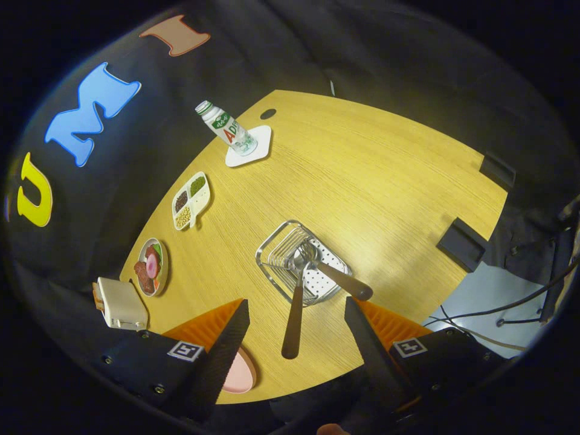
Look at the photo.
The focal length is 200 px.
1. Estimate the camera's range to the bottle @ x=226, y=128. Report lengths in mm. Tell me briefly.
Along the camera's viewing axis, the bottle @ x=226, y=128 is 417 millimetres out.
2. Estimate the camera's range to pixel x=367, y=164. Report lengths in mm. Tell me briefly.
Along the camera's viewing axis, pixel x=367, y=164 is 333 millimetres out.
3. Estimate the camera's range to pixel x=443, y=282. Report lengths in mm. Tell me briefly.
Along the camera's viewing axis, pixel x=443, y=282 is 194 millimetres out.
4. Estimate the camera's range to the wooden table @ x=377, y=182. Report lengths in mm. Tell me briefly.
Along the camera's viewing axis, the wooden table @ x=377, y=182 is 307 millimetres out.
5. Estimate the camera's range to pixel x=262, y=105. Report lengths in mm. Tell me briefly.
Along the camera's viewing axis, pixel x=262, y=105 is 656 millimetres out.
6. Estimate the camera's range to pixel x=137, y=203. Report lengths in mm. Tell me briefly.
Along the camera's viewing axis, pixel x=137, y=203 is 610 millimetres out.
